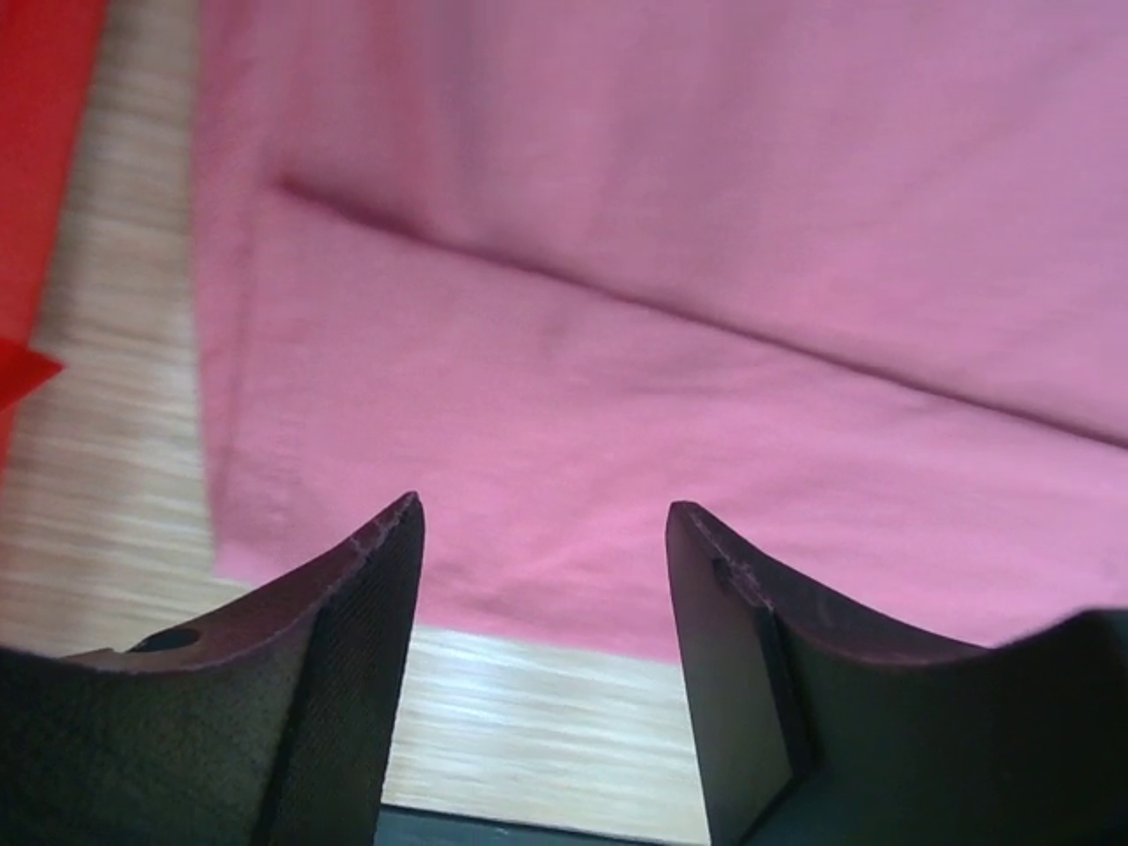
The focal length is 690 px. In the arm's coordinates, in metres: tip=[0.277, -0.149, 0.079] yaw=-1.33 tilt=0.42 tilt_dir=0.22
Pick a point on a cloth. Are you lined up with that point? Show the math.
Cloth: pixel (554, 268)
Where the gripper would land: (549, 386)
Gap right in the image: about 0.002 m
Gap up in the image: about 0.036 m
Image right, in the arm's axes = (cos(yaw), sin(yaw)) = (cos(-1.33), sin(-1.33)) = (0.238, -0.971)
Image up, in the arm's axes = (-sin(yaw), cos(yaw)) = (0.971, 0.238)
Move = gap right * image right + gap up * image up = 0.002 * (0.238, -0.971) + 0.036 * (0.971, 0.238) = (0.035, 0.007) m
New position = tip + move = (0.277, -0.149) + (0.035, 0.007) = (0.312, -0.142) m
Distance to move = sqrt(0.035^2 + 0.007^2) = 0.036 m
Lined up (within 0.02 m)? 0.036 >= 0.02, so no
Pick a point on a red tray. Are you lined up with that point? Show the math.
Red tray: pixel (48, 36)
Where the gripper would land: (549, 386)
Gap right in the image: about -0.106 m
Gap up in the image: about 0.092 m
Image right, in the arm's axes = (cos(yaw), sin(yaw)) = (cos(-1.33), sin(-1.33)) = (0.238, -0.971)
Image up, in the arm's axes = (-sin(yaw), cos(yaw)) = (0.971, 0.238)
Move = gap right * image right + gap up * image up = -0.106 * (0.238, -0.971) + 0.092 * (0.971, 0.238) = (0.064, 0.125) m
New position = tip + move = (0.277, -0.149) + (0.064, 0.125) = (0.341, -0.024) m
Distance to move = sqrt(0.064^2 + 0.125^2) = 0.140 m
Lined up (within 0.02 m)? 0.140 >= 0.02, so no
